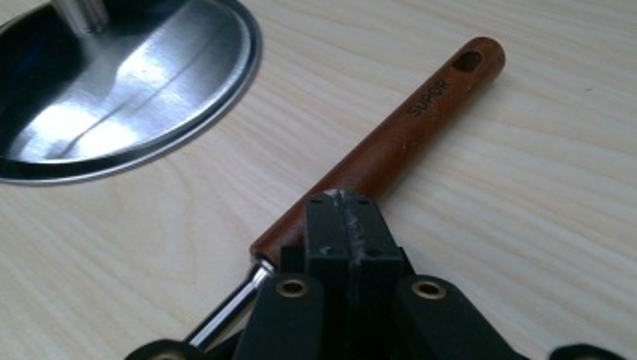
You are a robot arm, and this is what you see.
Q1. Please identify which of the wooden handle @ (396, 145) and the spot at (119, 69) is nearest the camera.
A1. wooden handle @ (396, 145)

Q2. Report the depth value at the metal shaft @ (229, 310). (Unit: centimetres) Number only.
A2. 11.3

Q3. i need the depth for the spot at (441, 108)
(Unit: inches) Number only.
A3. 5.7

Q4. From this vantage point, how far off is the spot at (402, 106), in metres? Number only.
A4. 0.147

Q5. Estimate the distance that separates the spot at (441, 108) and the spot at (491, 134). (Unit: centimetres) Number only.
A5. 2.4

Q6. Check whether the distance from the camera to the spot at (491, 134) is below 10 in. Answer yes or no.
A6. yes

